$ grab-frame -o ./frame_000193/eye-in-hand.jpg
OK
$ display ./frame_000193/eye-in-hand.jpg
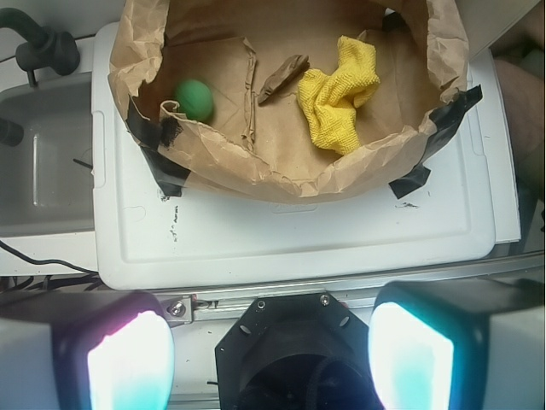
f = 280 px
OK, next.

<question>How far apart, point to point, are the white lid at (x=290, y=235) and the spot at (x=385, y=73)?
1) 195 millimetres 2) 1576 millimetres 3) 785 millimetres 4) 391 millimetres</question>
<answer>1)</answer>
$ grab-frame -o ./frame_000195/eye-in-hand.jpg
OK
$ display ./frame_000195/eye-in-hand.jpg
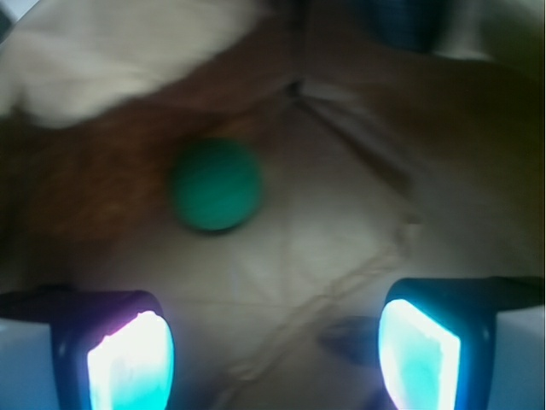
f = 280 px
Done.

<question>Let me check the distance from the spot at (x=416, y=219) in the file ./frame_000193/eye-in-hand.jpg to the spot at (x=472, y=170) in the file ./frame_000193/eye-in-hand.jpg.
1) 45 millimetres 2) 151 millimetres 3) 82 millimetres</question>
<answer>3)</answer>
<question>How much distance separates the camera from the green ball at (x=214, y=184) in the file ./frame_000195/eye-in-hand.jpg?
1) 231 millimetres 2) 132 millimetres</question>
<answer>2)</answer>
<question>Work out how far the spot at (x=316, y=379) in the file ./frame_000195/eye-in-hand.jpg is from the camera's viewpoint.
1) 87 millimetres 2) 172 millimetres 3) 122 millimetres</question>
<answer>3)</answer>
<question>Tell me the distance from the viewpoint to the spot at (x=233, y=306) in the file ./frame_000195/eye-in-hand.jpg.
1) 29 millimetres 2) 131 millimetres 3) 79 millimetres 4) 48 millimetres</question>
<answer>2)</answer>
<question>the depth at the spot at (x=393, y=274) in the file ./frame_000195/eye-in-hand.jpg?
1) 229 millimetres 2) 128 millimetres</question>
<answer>2)</answer>
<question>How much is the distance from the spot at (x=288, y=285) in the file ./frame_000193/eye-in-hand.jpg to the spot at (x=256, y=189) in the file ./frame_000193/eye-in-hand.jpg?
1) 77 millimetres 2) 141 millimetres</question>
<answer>2)</answer>
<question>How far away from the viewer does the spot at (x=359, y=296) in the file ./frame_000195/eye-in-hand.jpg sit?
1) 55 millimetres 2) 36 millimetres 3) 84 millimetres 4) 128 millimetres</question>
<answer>4)</answer>
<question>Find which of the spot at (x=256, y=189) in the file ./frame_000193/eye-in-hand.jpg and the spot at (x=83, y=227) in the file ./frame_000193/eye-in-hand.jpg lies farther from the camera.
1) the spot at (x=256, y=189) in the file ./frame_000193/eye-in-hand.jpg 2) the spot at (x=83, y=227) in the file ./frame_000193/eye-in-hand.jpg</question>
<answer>2)</answer>
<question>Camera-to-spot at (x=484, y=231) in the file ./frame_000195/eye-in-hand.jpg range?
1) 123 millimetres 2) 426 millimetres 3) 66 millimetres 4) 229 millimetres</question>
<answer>1)</answer>
